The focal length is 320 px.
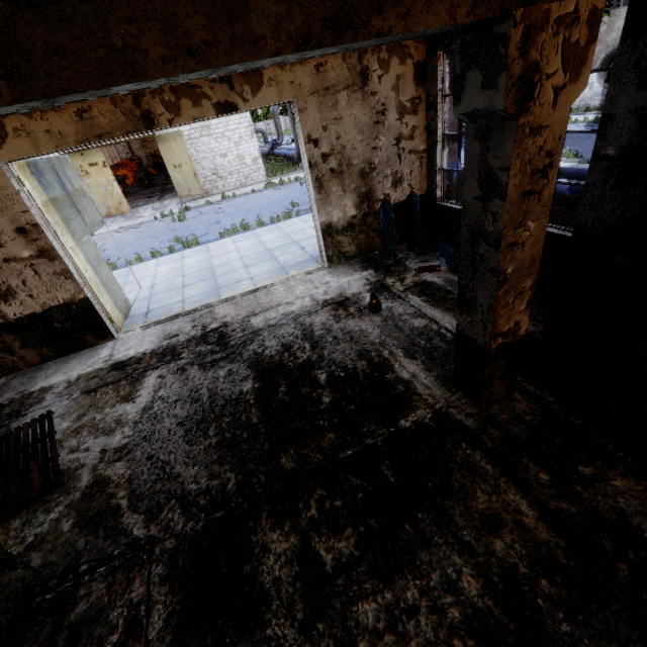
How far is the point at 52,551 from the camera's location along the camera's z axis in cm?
376

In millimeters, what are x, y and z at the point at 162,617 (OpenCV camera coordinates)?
(-1518, 2764, 3045)

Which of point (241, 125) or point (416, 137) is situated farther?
point (241, 125)

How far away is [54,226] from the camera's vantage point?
21.9 feet

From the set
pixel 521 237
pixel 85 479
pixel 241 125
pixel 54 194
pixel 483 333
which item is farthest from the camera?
pixel 241 125

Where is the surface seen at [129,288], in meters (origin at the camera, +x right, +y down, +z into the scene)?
(-6.44, -1.16, 10.77)

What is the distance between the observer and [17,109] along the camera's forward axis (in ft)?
5.76

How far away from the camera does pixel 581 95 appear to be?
23.1m

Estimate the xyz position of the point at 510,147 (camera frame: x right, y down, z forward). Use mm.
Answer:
(1497, -1415, 2596)

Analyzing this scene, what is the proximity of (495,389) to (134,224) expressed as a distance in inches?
851

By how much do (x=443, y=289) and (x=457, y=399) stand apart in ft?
10.2

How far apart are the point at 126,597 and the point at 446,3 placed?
18.4 ft

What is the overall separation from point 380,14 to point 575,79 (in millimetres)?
1690

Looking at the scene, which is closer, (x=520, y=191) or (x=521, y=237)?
(x=520, y=191)

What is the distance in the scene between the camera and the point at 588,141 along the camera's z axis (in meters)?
16.0

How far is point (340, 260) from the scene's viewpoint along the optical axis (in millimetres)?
8938

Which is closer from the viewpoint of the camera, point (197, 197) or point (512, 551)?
point (512, 551)

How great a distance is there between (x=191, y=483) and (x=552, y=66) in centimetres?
549

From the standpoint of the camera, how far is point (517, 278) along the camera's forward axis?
3311mm

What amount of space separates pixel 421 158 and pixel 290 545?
345 inches

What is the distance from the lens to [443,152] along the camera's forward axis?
802 cm

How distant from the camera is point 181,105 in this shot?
618cm

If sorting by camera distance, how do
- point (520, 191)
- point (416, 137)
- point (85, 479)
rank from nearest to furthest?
1. point (520, 191)
2. point (85, 479)
3. point (416, 137)
